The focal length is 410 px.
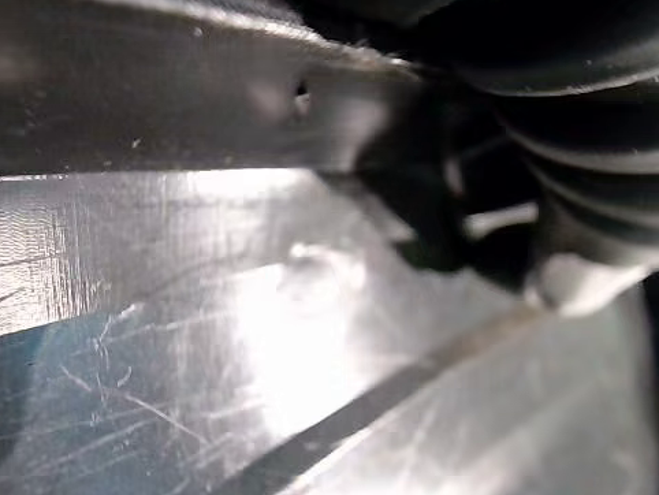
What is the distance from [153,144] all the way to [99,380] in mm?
38

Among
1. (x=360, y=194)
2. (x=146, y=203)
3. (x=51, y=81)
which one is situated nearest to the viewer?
(x=51, y=81)

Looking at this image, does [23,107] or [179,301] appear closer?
[23,107]

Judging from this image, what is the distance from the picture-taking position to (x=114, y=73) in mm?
51

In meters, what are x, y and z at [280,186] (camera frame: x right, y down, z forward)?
(-0.010, -0.012, 0.090)

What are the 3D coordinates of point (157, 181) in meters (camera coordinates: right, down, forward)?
(-0.029, -0.011, 0.074)

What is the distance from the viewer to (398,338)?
0.326 ft

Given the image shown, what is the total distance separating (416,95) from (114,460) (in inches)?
3.03

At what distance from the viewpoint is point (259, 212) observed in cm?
8.5

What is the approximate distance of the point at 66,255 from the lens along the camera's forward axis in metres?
0.064

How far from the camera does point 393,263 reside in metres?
0.103

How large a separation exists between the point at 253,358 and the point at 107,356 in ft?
0.083

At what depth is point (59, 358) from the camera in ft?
0.202

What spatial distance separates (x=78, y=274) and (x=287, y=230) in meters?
0.039

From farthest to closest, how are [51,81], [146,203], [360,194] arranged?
[360,194]
[146,203]
[51,81]

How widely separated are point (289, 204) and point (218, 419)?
45 millimetres

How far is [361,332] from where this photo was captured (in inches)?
3.70

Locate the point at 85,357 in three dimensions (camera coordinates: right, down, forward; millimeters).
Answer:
(-38, 17, 64)

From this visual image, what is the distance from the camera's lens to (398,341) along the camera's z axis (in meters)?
0.099

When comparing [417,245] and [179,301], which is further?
[417,245]

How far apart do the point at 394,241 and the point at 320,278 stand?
0.078 ft

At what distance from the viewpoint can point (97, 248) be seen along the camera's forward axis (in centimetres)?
6.7

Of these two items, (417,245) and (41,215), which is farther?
(417,245)
